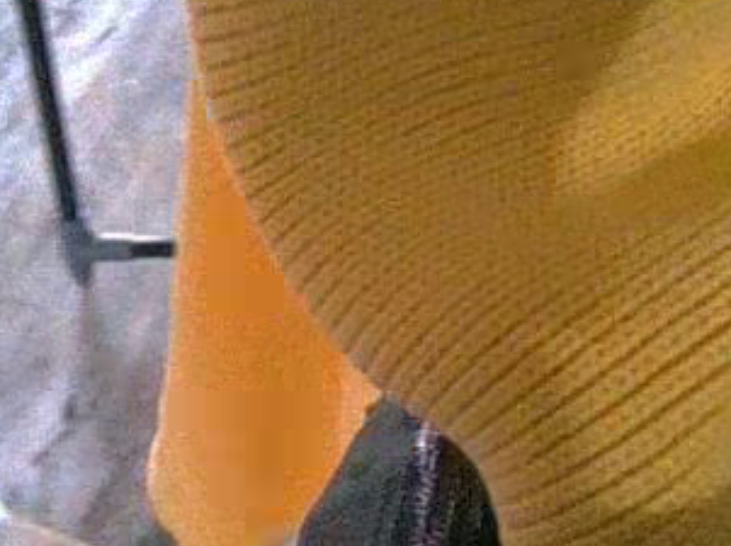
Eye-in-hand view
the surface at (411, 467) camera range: 2.6 inches.
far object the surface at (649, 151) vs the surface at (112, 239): The surface at (112, 239).
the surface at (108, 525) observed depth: 31.2 inches.
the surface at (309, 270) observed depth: 2.5 inches.
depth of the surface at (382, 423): 2.9 inches.
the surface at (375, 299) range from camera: 2.4 inches.
